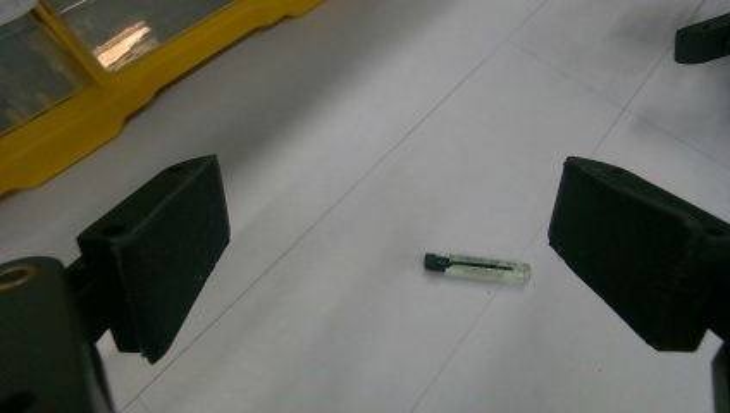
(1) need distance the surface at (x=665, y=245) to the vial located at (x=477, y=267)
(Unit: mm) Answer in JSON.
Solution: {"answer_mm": 121}
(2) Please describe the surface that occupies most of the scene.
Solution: It is a flat, pale surface marked with thin straight lines.
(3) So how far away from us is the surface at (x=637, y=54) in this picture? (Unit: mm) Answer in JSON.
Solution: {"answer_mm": 272}
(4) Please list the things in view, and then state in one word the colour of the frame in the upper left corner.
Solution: Yellow
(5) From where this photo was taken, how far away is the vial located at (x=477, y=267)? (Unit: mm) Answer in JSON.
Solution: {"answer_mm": 185}
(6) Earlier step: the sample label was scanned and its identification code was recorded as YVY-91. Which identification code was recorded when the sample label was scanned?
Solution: YVY-91
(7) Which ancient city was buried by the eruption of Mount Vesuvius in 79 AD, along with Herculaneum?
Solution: Pompeii
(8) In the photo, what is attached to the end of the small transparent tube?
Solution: A dark cap
